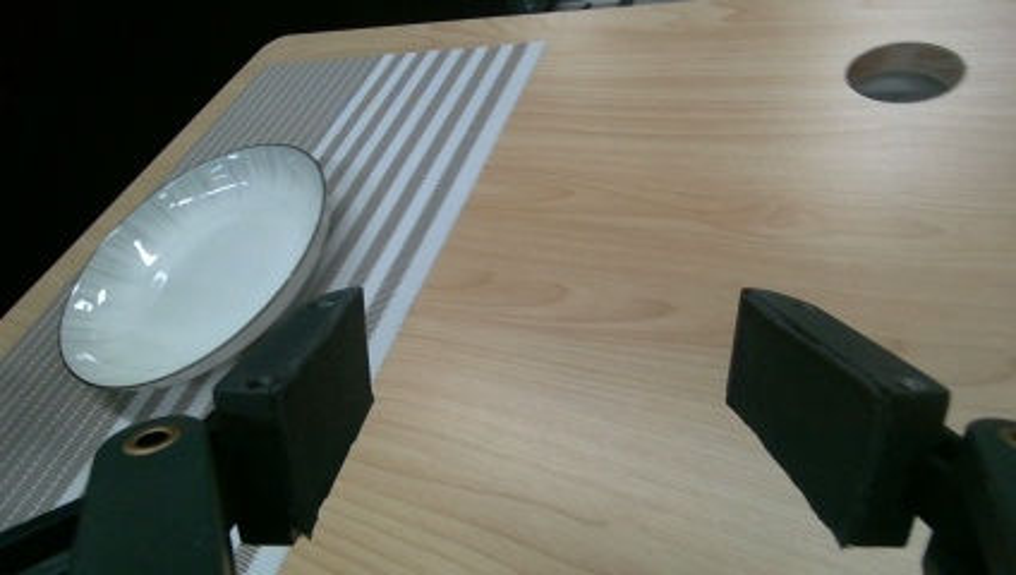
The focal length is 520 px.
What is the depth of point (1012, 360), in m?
0.179
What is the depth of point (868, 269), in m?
0.212
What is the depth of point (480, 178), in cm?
31.6
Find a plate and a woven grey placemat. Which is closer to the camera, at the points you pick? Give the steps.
Plate: at (195, 274), depth ≈ 34.2 cm
Woven grey placemat: at (396, 116), depth ≈ 38.2 cm
Comparison: 34.2 < 38.2
Answer: plate
